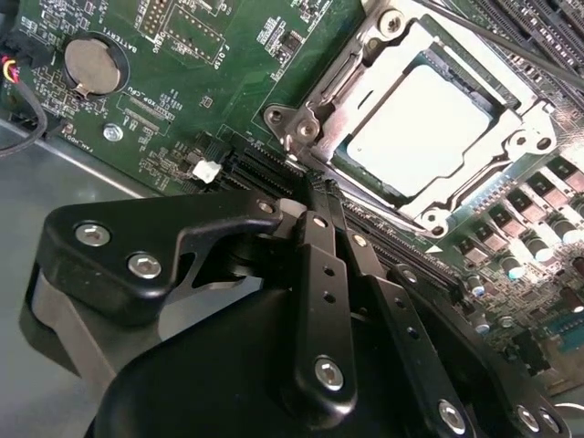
[request] How far is the round coin battery near [91, 67] from me, looking through this camera? I need it in mm. Roughly is fine.
[reply] Approx. 132 millimeters
[request] Any idea how wide the round coin battery near [91, 67] is? I need it in mm. Roughly is fine.
[reply] Approx. 25 millimeters
[request] What's the length of the vector from the cpu cover near [365, 51] to the round coin battery near [91, 67]? I need it in mm. Roughly is fine.
[reply] Approx. 99 millimeters
